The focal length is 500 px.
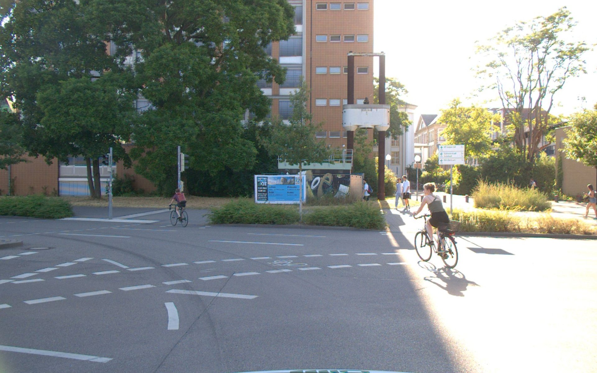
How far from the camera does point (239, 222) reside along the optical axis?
22956 mm

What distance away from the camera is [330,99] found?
5986 cm

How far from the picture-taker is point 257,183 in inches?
1272

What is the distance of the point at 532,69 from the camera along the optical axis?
49268mm

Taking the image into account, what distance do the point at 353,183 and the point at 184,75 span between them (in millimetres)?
12735

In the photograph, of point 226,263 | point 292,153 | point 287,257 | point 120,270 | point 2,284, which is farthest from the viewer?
point 292,153

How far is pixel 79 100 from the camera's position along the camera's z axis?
29693mm

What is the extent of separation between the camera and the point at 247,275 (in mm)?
9197

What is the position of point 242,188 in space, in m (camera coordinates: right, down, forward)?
(-4.80, 0.38, 39.77)

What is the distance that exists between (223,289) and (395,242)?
872 centimetres

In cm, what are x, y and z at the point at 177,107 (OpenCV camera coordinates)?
(-844, -489, 3363)

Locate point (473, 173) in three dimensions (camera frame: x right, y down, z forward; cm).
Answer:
(1782, -100, 5262)

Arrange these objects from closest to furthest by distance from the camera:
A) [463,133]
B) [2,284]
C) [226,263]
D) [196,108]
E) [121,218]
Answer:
[2,284], [226,263], [121,218], [196,108], [463,133]

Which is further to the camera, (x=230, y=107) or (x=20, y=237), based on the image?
(x=230, y=107)

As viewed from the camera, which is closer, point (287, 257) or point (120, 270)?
point (120, 270)

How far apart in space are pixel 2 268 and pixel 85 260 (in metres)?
1.61

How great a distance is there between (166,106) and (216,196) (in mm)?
10357

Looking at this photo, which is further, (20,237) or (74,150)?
(74,150)

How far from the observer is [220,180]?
41.1 metres

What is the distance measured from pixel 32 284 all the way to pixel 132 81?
26.2 m

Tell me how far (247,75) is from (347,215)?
17801mm

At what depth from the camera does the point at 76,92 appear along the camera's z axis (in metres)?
29.9

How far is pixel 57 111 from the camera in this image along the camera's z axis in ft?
97.5
